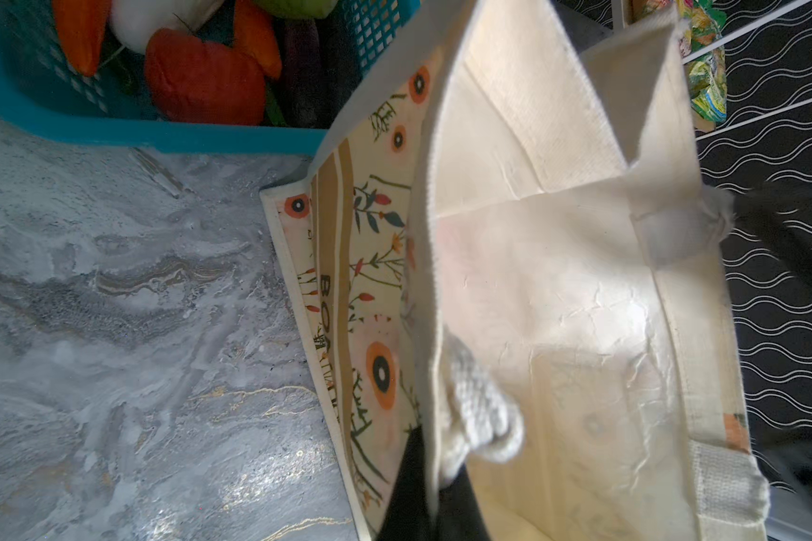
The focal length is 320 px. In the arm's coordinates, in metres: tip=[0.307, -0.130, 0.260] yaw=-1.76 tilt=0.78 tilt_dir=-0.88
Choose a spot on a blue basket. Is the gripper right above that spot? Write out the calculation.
Blue basket: at (69, 103)
Where the gripper would land: (292, 349)
Gap right in the picture ≈ -0.138 m
Gap up in the picture ≈ 0.150 m
Picture right, in the arm's axes = (cos(yaw), sin(yaw)) = (cos(-1.76), sin(-1.76)) = (-0.188, -0.982)
Picture up, in the arm's axes = (-sin(yaw), cos(yaw)) = (0.982, -0.188)
Move = gap right × picture right + gap up × picture up = -0.138 × (-0.188, -0.982) + 0.150 × (0.982, -0.188) = (0.173, 0.107) m
New position = tip + move = (0.307, -0.130) + (0.173, 0.107) = (0.480, -0.023) m
Distance to move = √(0.173² + 0.107²) = 0.203 m
Lined up (within 0.02 m)? 0.203 ≥ 0.02, so no
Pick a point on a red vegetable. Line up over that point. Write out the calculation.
Red vegetable: at (205, 81)
Where the gripper would land: (292, 349)
Gap right in the picture ≈ -0.074 m
Gap up in the picture ≈ 0.184 m
Picture right, in the arm's axes = (cos(yaw), sin(yaw)) = (cos(-1.76), sin(-1.76)) = (-0.188, -0.982)
Picture up, in the arm's axes = (-sin(yaw), cos(yaw)) = (0.982, -0.188)
Move = gap right × picture right + gap up × picture up = -0.074 × (-0.188, -0.982) + 0.184 × (0.982, -0.188) = (0.195, 0.038) m
New position = tip + move = (0.307, -0.130) + (0.195, 0.038) = (0.502, -0.092) m
Distance to move = √(0.195² + 0.038²) = 0.199 m
Lined up already (within 0.02 m)? 0.199 ≥ 0.02, so no
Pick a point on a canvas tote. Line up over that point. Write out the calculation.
Canvas tote: at (563, 273)
Where the gripper would land: (292, 349)
Gap right in the picture ≈ 0.146 m
Gap up in the picture ≈ 0.060 m
Picture right, in the arm's axes = (cos(yaw), sin(yaw)) = (cos(-1.76), sin(-1.76)) = (-0.188, -0.982)
Picture up, in the arm's axes = (-sin(yaw), cos(yaw)) = (0.982, -0.188)
Move = gap right × picture right + gap up × picture up = 0.146 × (-0.188, -0.982) + 0.060 × (0.982, -0.188) = (0.031, -0.155) m
New position = tip + move = (0.307, -0.130) + (0.031, -0.155) = (0.338, -0.285) m
Distance to move = √(0.031² + (-0.155)²) = 0.158 m
Lined up already (within 0.02 m)? 0.158 ≥ 0.02, so no
